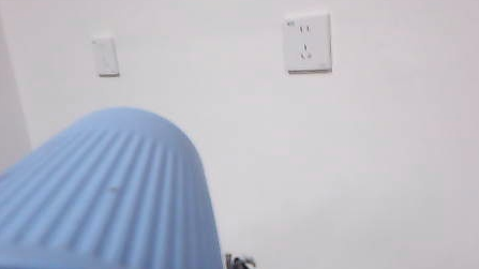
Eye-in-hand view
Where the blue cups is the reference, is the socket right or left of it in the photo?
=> Right
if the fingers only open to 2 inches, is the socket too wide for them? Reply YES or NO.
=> YES
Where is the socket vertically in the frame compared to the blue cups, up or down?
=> Up
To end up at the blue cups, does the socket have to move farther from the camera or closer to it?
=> Closer
